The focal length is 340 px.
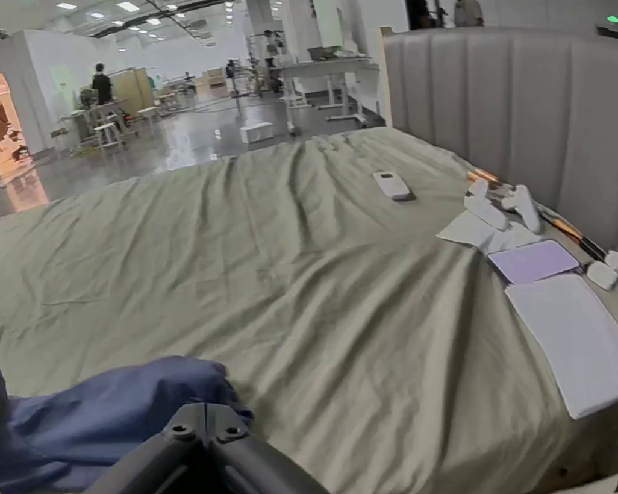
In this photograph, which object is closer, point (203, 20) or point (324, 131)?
point (324, 131)

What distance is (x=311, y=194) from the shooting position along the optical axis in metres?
0.774

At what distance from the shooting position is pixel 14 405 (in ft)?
0.839

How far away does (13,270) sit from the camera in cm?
59.4

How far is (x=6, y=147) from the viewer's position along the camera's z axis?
528.9 centimetres

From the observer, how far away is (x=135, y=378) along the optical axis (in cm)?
28.9

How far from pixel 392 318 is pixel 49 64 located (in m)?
8.302

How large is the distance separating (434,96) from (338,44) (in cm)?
328.3

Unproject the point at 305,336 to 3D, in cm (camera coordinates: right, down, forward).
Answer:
(-0.2, 10.7, 40.7)

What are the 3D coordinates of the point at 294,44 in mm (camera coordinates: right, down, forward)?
(-43, -3538, 5432)

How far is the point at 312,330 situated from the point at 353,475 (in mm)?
190

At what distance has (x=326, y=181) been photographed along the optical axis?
831mm

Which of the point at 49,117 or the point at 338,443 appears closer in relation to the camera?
the point at 338,443

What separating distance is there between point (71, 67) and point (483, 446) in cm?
885.0

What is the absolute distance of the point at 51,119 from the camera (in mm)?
5379

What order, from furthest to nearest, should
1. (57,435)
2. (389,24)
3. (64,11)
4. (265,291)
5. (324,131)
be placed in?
(64,11) → (324,131) → (389,24) → (265,291) → (57,435)

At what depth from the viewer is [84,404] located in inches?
10.65

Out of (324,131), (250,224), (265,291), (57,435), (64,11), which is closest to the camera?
(57,435)

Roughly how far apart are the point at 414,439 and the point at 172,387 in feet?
0.762

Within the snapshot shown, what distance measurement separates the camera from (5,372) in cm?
33.0

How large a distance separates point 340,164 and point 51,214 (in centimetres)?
95.0

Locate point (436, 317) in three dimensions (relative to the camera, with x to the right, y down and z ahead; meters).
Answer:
(0.165, 0.085, 0.418)
